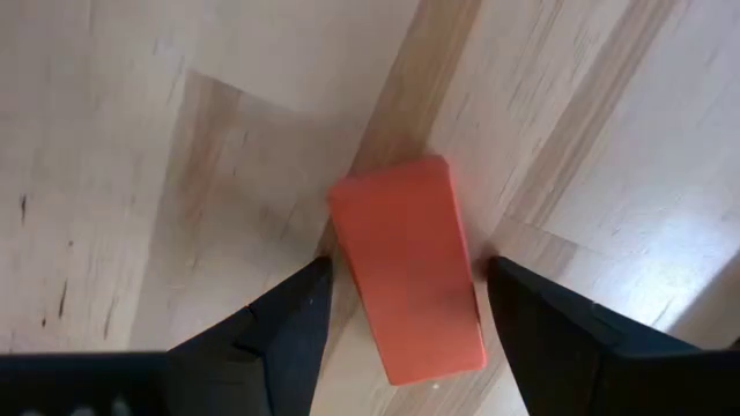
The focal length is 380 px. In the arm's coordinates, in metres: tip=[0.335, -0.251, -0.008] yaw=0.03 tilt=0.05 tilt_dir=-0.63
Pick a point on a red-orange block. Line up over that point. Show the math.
Red-orange block: at (407, 268)
Where the gripper would land: (413, 272)
Error right in the picture ≈ -0.004 m
Error up in the picture ≈ 0.010 m
Picture right, in the arm's axes = (cos(yaw), sin(yaw)) = (cos(0.03), sin(0.03)) = (1.000, 0.030)
Picture up, in the arm's axes = (-sin(yaw), cos(yaw)) = (-0.030, 1.000)
Move = error right * picture right + error up * picture up = -0.004 * (1.000, 0.030) + 0.010 * (-0.030, 1.000) = (-0.004, 0.010) m
Target = tip + move = (0.335, -0.251) + (-0.004, 0.010) = (0.331, -0.241) m
Length of the move = sqrt((-0.004)^2 + 0.010^2) = 0.011 m
Lined up before the move (within 0.02 m)? 0.011 < 0.02, so yes
